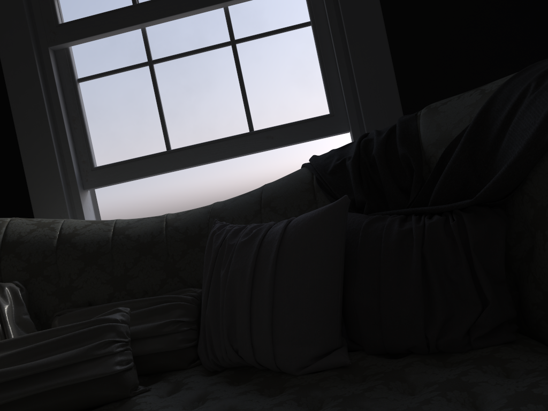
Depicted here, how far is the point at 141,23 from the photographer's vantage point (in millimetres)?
2295

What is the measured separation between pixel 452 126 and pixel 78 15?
191 cm

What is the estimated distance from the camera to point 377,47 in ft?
7.10

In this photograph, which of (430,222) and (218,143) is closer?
(430,222)

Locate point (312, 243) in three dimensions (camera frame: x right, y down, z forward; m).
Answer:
(0.10, 0.08, 1.30)

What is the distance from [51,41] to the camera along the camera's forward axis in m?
2.34

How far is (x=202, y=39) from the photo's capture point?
92.5 inches

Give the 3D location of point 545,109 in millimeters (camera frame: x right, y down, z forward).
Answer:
(630, -244, 1103)

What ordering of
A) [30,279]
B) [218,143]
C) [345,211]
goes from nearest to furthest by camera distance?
[345,211]
[30,279]
[218,143]

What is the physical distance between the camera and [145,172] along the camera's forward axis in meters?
2.37

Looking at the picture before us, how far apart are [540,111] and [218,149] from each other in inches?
59.5

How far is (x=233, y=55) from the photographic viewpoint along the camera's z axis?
2337 mm

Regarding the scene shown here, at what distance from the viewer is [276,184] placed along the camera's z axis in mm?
1797

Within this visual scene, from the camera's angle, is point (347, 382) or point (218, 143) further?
point (218, 143)

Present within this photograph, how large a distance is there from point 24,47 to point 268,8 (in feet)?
3.96

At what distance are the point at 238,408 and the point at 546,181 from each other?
2.94 ft

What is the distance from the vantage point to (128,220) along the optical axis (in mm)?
1904

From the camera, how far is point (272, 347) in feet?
4.06

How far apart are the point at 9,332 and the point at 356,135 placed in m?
1.60

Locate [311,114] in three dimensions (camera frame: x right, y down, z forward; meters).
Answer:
(0.18, -0.49, 2.31)

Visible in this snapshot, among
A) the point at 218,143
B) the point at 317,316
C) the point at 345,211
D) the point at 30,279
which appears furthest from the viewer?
the point at 218,143

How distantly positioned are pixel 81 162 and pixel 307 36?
50.7 inches

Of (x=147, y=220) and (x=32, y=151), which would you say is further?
(x=32, y=151)
